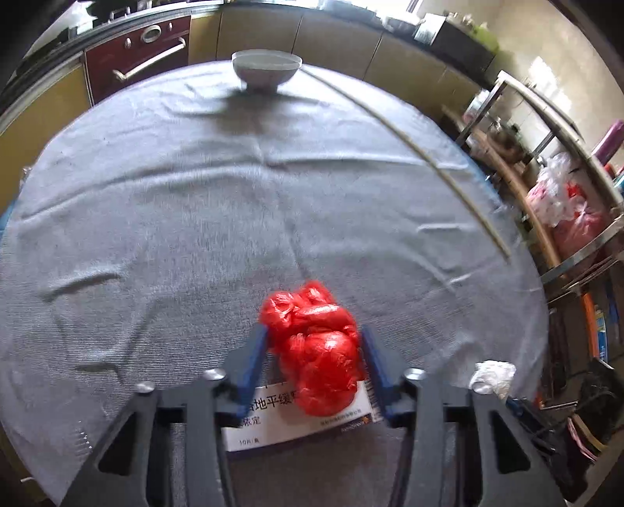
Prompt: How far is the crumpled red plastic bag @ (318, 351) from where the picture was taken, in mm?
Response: 99mm

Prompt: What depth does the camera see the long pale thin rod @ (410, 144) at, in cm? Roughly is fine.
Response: 34cm

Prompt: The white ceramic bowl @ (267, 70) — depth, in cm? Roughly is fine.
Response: 27cm

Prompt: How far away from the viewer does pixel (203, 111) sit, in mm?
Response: 258mm

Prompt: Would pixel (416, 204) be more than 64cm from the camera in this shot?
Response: No

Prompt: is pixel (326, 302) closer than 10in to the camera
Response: Yes

